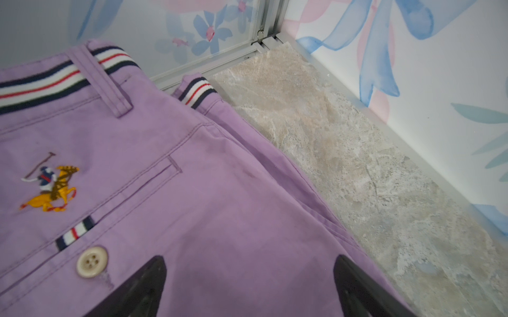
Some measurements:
Which vertical rule-of-thirds line is the cream button @ (91, 262) nearer to: left or right?
left
Which way should the cream button @ (91, 262) be pushed to move it toward the nearest side edge of the photo, right or left?
left
